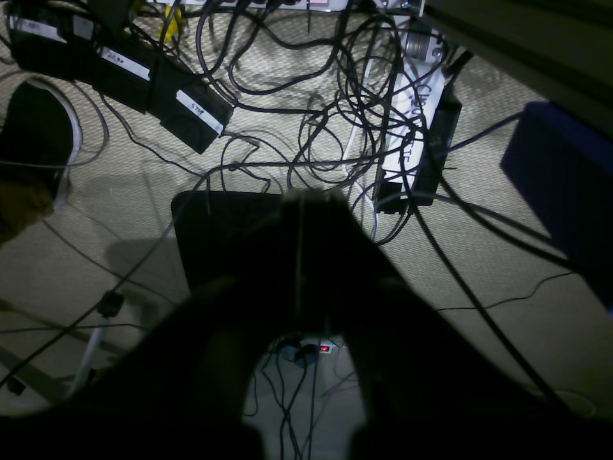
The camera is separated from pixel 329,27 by 577 mm.
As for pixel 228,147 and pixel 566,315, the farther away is pixel 566,315.
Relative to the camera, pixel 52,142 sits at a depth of 712 mm.
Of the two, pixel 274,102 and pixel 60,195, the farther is pixel 60,195.
